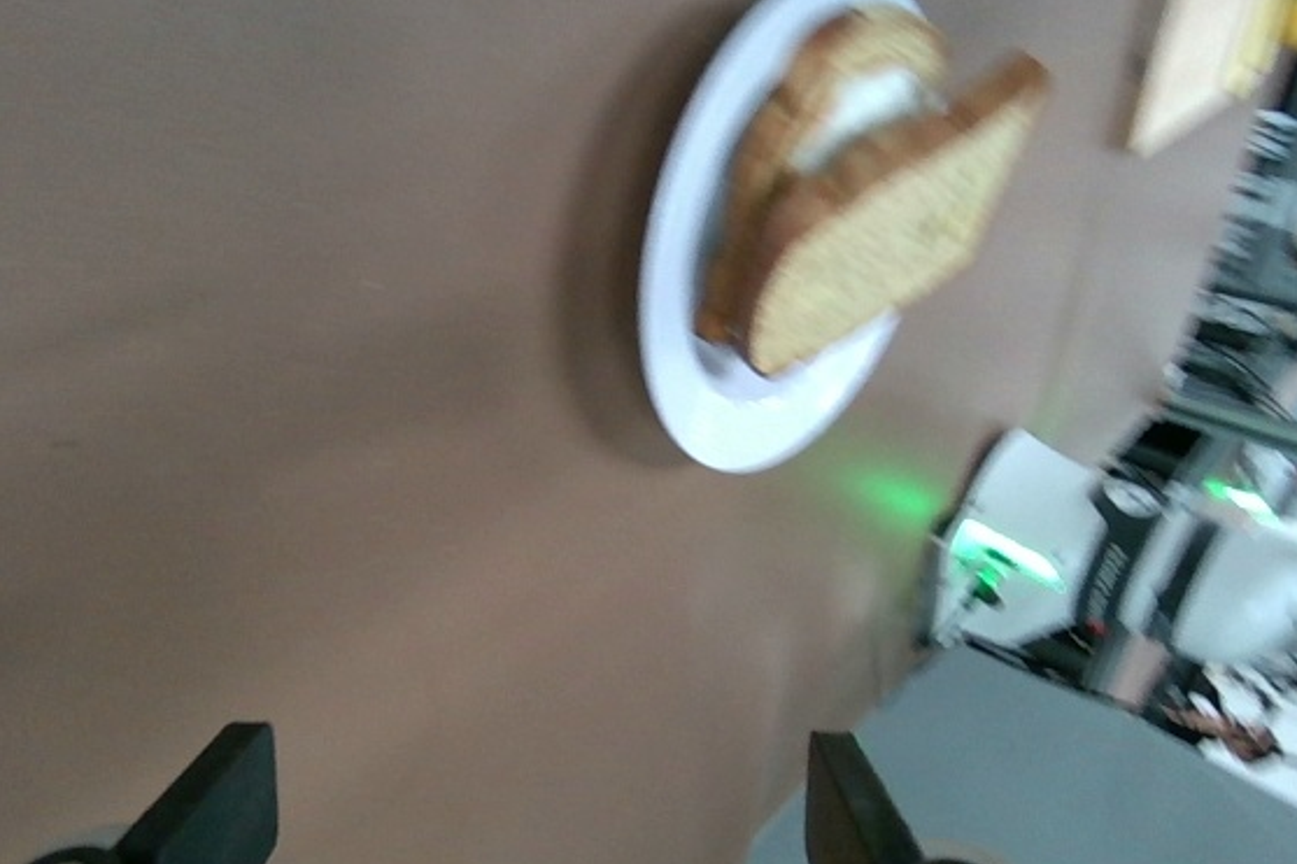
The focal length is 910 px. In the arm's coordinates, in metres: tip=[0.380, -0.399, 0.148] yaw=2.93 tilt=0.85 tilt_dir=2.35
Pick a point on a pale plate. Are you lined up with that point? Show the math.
Pale plate: pixel (736, 418)
Going straight down, the gripper lands at: (191, 468)
Error right in the image ≈ 0.233 m
Error up in the image ≈ -0.067 m, ignoring height (the point only appears above the landing spot because of the viewpoint)
Image right, in the arm's axes = (cos(yaw), sin(yaw)) = (cos(2.93), sin(2.93)) = (-0.978, 0.210)
Image up, in the arm's axes = (-sin(yaw), cos(yaw)) = (-0.210, -0.978)
Move = error right × image right + error up × image up = 0.233 × (-0.978, 0.210) + (-0.067) × (-0.210, -0.978) = (-0.214, 0.114) m
New position = tip + move = (0.380, -0.399) + (-0.214, 0.114) = (0.166, -0.285) m
Distance to move = √((-0.214)² + 0.114²) = 0.242 m
Lined up (within 0.02 m)? 0.242 ≥ 0.02, so no
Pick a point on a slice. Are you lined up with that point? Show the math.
Slice: pixel (869, 231)
Going straight down, the gripper lands at: (191, 468)
Error right in the image ≈ 0.249 m
Error up in the image ≈ 0.029 m
Image right, in the arm's axes = (cos(yaw), sin(yaw)) = (cos(2.93), sin(2.93)) = (-0.978, 0.210)
Image up, in the arm's axes = (-sin(yaw), cos(yaw)) = (-0.210, -0.978)
Move = error right × image right + error up × image up = 0.249 × (-0.978, 0.210) + 0.029 × (-0.210, -0.978) = (-0.250, 0.024) m
New position = tip + move = (0.380, -0.399) + (-0.250, 0.024) = (0.130, -0.375) m
Distance to move = √((-0.250)² + 0.024²) = 0.251 m
Lined up (within 0.02 m)? 0.251 ≥ 0.02, so no
